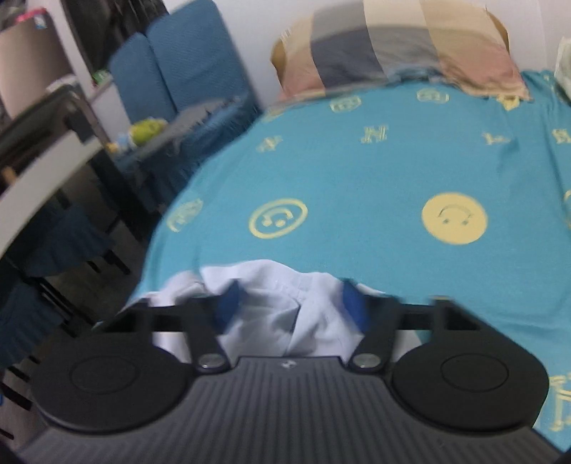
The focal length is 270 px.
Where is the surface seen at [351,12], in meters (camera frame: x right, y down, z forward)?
(0.177, -0.608, 0.577)

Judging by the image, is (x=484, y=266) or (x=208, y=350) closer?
(x=208, y=350)

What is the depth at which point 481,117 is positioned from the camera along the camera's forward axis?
35.6 centimetres

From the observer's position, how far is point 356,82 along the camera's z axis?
57.9 centimetres

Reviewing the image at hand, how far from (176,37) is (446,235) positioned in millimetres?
1193

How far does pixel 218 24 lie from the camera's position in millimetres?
826

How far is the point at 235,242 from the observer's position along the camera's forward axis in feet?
1.03

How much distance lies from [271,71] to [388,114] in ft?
2.32

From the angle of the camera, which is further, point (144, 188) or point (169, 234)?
point (144, 188)

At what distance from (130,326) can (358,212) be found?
0.813 ft

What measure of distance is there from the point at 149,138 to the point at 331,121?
2.445 ft

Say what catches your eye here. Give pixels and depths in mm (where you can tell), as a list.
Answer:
- bedsheet [357,178]: 324 mm
- dark table [46,143]

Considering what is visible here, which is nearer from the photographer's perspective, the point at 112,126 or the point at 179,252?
the point at 179,252

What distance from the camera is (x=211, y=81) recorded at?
970mm

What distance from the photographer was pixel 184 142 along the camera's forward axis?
2.509ft

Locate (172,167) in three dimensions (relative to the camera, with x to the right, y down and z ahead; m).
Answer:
(-0.399, -0.187, 0.831)

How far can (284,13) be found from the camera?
761mm

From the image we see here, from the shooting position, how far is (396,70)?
1.764 ft
